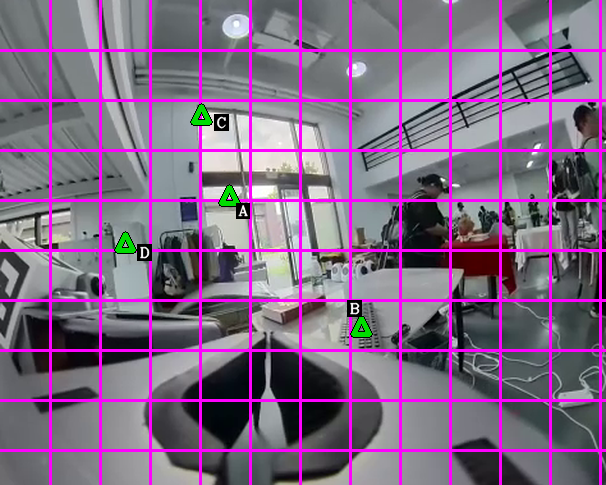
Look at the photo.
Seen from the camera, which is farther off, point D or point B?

point D

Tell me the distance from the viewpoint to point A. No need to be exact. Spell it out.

three hundred ninety-five centimetres

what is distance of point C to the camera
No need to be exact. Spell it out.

three hundred seventy centimetres

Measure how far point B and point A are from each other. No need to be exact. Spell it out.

four hundred centimetres

